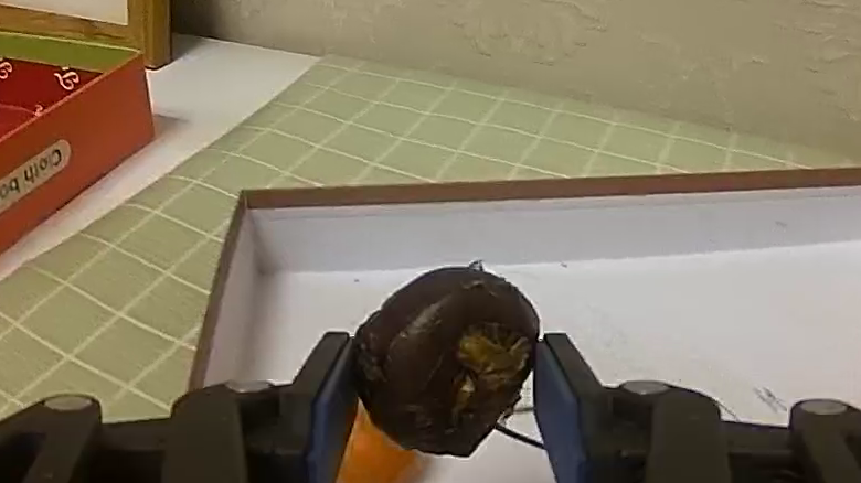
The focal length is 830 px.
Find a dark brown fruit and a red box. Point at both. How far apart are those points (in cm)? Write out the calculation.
Dark brown fruit: pixel (442, 356), depth ≈ 13.5 cm
Red box: pixel (55, 113), depth ≈ 40.9 cm
Difference in the image plane ≈ 22.0 cm
Depth difference = 40.9 - 13.5 = 27.4 cm
Total distance = √(difference in the image plane² + depth difference²) = √(22.0² + 27.4²) = 35.1 cm
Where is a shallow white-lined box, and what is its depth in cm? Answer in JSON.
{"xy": [759, 292], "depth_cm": 36.2}
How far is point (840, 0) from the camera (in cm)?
46.9
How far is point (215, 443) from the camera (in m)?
0.086
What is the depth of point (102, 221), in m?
0.414
